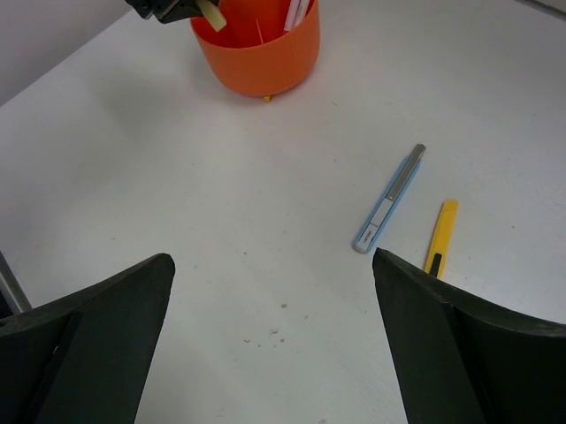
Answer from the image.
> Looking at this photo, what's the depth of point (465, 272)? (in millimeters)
~333 millimeters.
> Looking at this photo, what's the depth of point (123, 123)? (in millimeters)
~477 millimeters.
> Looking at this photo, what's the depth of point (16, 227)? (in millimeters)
~437 millimeters.
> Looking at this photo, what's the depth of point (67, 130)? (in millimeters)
~488 millimeters.
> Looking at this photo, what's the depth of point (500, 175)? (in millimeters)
~364 millimeters.
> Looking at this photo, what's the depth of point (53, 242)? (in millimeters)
~420 millimeters.
